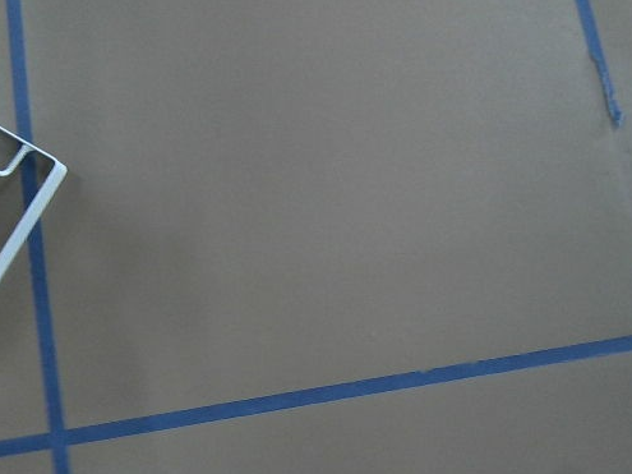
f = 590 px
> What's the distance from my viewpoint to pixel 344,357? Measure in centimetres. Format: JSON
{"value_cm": 38.0}
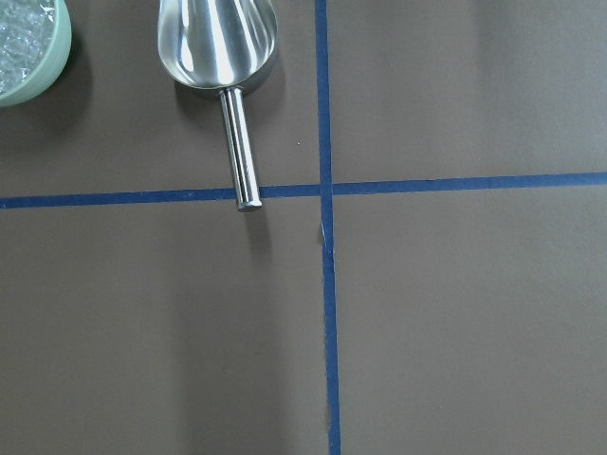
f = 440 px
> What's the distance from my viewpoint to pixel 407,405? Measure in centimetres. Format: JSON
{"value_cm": 36.9}
